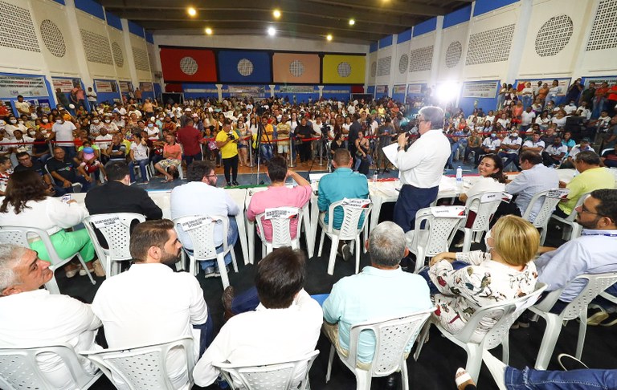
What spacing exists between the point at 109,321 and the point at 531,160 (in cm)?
420

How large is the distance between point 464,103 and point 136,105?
14990mm

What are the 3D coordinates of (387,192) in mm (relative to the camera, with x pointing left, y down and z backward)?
(-1017, -26, -3637)

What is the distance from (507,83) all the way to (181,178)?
39.1 feet

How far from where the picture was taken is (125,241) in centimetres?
267

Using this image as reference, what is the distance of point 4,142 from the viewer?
6129 millimetres

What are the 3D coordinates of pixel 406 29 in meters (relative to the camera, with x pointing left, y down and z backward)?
(-6.05, -10.28, -17.53)

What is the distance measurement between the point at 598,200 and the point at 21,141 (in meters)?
9.67

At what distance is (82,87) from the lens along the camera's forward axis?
10.9m

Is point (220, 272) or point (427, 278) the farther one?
point (220, 272)

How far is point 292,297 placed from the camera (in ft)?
4.33

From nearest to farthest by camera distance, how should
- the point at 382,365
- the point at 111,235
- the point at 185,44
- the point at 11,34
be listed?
1. the point at 382,365
2. the point at 111,235
3. the point at 11,34
4. the point at 185,44

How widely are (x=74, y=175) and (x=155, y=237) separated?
16.6 feet

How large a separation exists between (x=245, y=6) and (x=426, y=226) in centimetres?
1389

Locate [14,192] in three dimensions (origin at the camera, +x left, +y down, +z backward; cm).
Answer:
(249, -2, -240)

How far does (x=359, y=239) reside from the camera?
3396mm

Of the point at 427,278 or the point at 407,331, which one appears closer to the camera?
the point at 407,331

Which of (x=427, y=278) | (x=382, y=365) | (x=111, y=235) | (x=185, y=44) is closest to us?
(x=382, y=365)

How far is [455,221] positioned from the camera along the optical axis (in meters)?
2.71

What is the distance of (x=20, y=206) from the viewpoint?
7.87 ft

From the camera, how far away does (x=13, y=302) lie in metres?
1.32

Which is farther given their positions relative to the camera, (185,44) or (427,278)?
(185,44)

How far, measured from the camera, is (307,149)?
8430 mm
